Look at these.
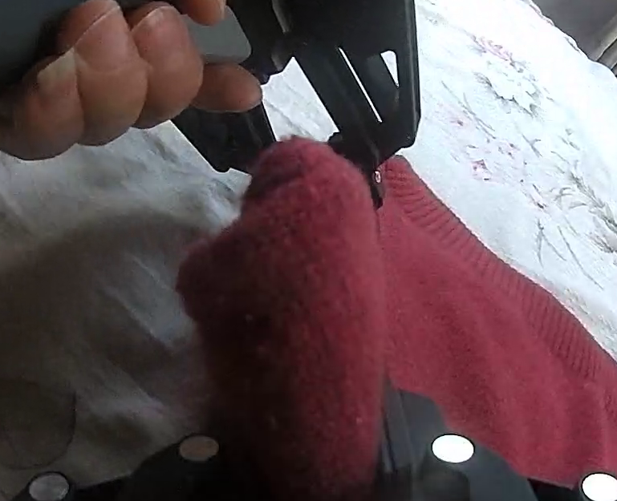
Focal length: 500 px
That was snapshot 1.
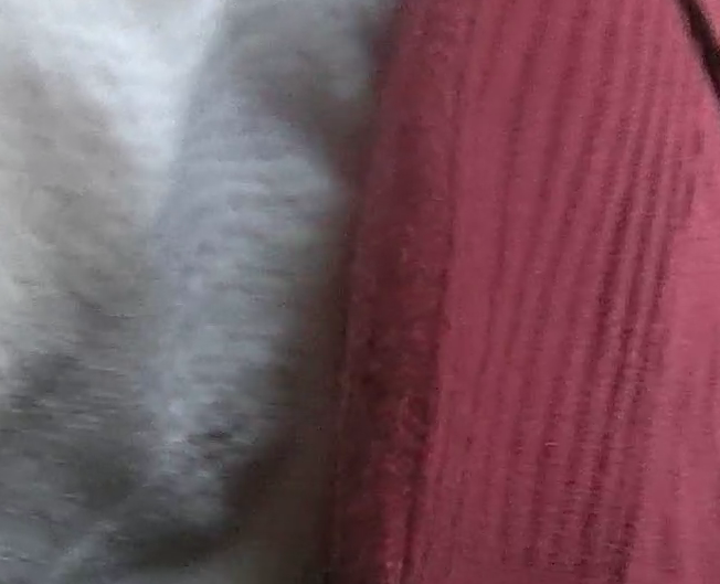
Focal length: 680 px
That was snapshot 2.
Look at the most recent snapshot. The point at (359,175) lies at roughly 144 mm from the camera.
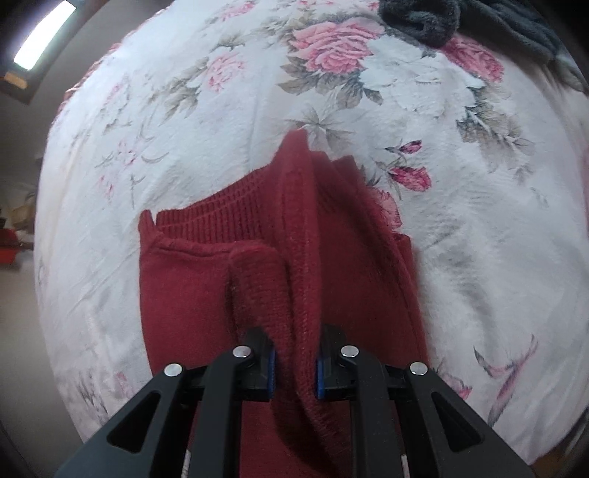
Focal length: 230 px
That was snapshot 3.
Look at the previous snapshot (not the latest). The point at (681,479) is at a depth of 322 mm.
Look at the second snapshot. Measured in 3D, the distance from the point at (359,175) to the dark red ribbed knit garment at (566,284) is 103 mm.
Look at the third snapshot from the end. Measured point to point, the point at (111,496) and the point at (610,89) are 1144 mm apart.
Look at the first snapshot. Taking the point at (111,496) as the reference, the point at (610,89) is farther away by 821 mm.
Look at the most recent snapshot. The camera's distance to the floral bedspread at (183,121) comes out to 260 mm.
